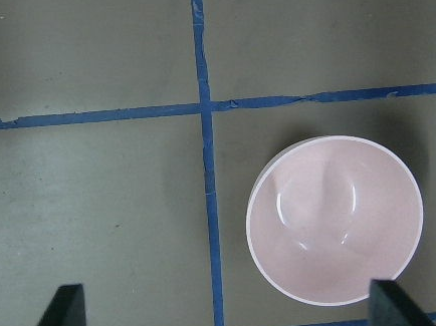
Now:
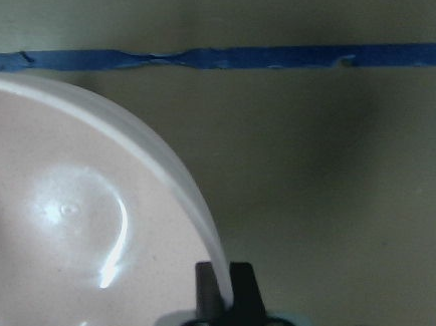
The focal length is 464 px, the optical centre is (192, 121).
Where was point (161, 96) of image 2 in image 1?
[304, 117]
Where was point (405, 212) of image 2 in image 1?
[423, 165]
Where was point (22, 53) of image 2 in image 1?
[232, 100]
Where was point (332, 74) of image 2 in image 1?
[386, 101]
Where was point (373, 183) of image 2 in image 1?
[408, 152]
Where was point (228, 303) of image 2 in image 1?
on the gripper
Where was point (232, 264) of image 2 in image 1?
on the gripper
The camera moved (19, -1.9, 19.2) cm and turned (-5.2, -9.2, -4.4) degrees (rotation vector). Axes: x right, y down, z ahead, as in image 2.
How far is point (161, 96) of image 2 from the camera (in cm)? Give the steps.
Match in image 1: (304, 117)
Lens distortion: small
Corrected for the turn = (304, 117) rotated by (5.2, 9.2, 4.4) degrees = (389, 85)
Shift in x = 389 - 161 = 228 px
Pixels from centre = 389 - 192 = 197 px
Depth = (focal length × move right - pixels from centre × move ahead) / shift = (464 × 19 - 197 × 19.2) / 228 = (8816 - 3782.4) / 228 = 5033.6 / 228 = 22.1 cm
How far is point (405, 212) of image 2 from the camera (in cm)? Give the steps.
Match in image 1: (423, 165)
Lens distortion: small
Corrected for the turn = (423, 165) rotated by (5.2, 9.2, 4.4) degrees = (520, 147)
Shift in x = 520 - 405 = 115 px
Pixels from centre = 520 - 192 = 328 px
Depth = (focal length × move right - pixels from centre × move ahead) / shift = (464 × 19 - 328 × 19.2) / 115 = (8816 - 6297.6) / 115 = 2518.4 / 115 = 21.9 cm
